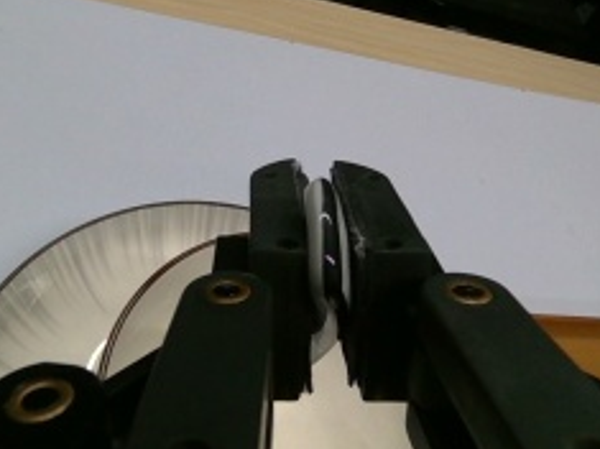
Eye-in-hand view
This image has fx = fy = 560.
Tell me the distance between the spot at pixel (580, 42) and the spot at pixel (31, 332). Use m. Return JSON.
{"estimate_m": 1.161}
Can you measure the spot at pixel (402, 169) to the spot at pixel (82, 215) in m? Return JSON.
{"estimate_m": 0.188}
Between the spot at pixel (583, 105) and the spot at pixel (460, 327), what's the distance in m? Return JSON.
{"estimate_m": 0.451}
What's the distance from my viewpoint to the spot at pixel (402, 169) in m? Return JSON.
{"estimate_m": 0.343}
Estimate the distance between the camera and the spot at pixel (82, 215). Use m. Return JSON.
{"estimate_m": 0.254}
